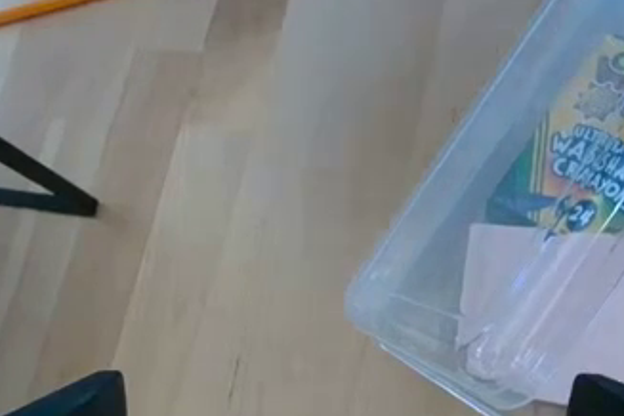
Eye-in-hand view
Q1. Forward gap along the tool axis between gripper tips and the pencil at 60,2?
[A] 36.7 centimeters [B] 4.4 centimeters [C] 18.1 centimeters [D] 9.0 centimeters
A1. [A]

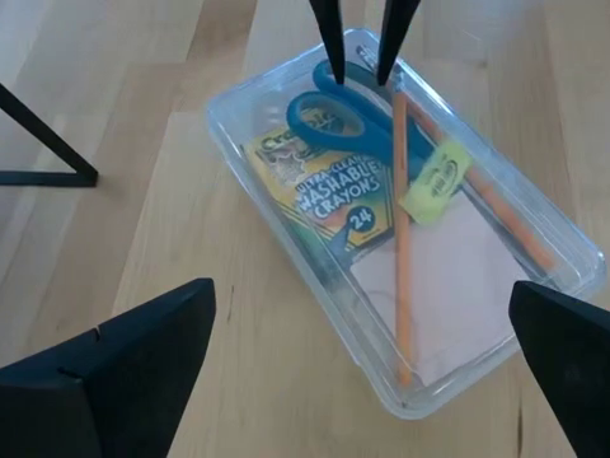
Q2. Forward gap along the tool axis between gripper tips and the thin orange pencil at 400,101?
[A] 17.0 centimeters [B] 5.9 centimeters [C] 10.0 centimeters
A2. [A]

